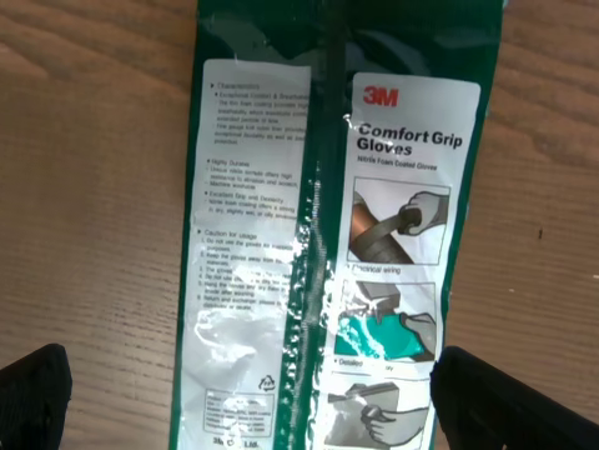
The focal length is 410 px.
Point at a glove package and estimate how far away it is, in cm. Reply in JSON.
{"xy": [342, 85], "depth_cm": 18.0}
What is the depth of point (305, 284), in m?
0.191
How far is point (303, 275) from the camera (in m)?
0.190
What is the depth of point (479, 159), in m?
0.199
